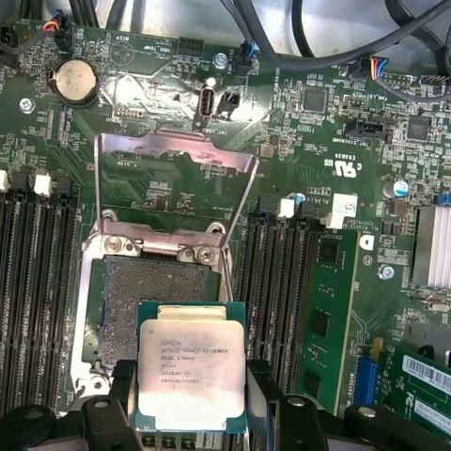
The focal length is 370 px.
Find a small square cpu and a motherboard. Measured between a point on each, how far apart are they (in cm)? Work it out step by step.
Small square cpu: pixel (190, 357), depth ≈ 15.1 cm
Motherboard: pixel (169, 169), depth ≈ 19.1 cm
Gap across the image ≈ 8.3 cm
Depth gap = 19.1 - 15.1 = 4.0 cm
Distance = √(gap across the image² + depth gap²) = √(8.3² + 4.0²) = 9.2 cm
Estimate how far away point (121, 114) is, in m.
0.189
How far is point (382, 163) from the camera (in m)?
0.197
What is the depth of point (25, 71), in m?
0.187
